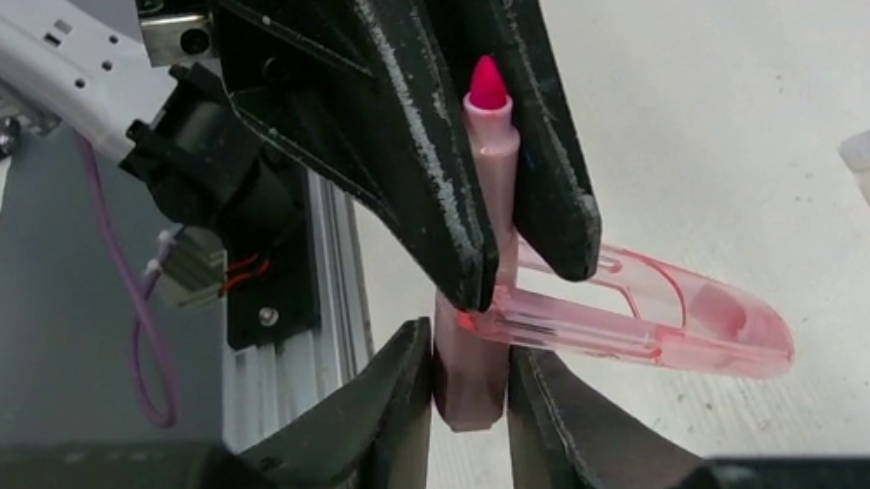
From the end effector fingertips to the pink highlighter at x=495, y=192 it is 5.2 cm.
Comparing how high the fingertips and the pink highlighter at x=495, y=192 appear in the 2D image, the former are lower.
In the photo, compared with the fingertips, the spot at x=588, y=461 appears lower.
